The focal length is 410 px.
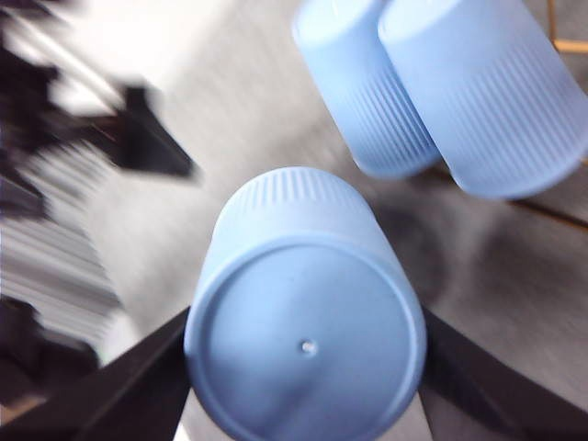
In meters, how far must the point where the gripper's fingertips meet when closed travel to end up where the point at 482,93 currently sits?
0.141

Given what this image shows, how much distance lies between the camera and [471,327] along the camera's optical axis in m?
0.254

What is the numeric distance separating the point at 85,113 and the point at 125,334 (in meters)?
0.314

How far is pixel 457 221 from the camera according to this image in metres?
0.294

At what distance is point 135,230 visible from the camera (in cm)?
61.9

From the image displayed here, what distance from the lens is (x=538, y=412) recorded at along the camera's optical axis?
7.0cm

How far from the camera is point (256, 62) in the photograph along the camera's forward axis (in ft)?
2.062

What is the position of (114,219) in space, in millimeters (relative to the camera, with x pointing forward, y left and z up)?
(691, 311, 0)

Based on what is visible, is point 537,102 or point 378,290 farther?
point 537,102

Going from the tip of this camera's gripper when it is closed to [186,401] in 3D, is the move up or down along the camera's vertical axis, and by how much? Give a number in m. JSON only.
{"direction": "down", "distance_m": 0.018}

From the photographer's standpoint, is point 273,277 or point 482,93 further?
point 482,93

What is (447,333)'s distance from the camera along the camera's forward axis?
101mm

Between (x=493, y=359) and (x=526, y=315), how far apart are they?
175 millimetres

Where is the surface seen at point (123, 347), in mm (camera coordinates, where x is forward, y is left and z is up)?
(485, 207, -150)

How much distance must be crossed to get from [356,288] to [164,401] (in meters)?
0.052

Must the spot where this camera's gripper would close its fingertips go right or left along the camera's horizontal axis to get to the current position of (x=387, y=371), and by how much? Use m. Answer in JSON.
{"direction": "right", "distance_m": 0.017}

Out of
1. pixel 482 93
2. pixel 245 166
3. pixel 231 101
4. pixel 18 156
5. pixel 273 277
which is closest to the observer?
pixel 273 277

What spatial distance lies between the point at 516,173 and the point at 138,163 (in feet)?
0.771

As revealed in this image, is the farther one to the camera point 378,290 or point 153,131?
point 153,131

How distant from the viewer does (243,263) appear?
0.276 feet

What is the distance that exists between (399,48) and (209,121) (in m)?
0.487

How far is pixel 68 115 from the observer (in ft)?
0.900

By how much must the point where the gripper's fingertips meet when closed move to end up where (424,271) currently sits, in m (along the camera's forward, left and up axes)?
(0.168, -0.086, -0.007)

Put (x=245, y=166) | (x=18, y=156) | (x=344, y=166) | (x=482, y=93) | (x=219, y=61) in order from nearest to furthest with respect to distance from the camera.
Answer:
(x=482, y=93) → (x=18, y=156) → (x=344, y=166) → (x=245, y=166) → (x=219, y=61)

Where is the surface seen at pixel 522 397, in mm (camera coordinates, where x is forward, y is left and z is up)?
(75, -40, -32)

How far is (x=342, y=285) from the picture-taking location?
85mm

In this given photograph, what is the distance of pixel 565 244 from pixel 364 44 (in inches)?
6.45
